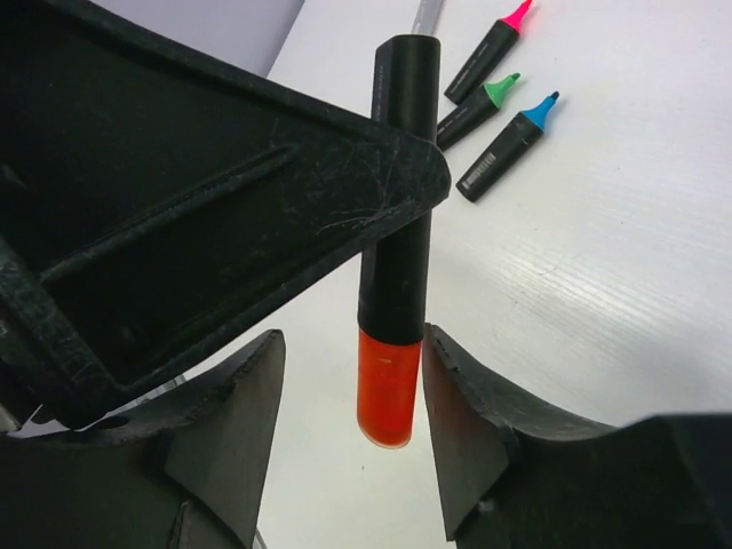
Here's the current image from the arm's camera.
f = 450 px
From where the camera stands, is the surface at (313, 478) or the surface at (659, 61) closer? the surface at (659, 61)
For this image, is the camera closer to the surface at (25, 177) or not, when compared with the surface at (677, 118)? yes
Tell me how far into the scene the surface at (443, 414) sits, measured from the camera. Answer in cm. about 10.6 cm
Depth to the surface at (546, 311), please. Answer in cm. about 29.8 cm
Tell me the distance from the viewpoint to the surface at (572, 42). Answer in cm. about 33.8 cm
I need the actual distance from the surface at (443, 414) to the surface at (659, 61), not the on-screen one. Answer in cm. about 30.6 cm
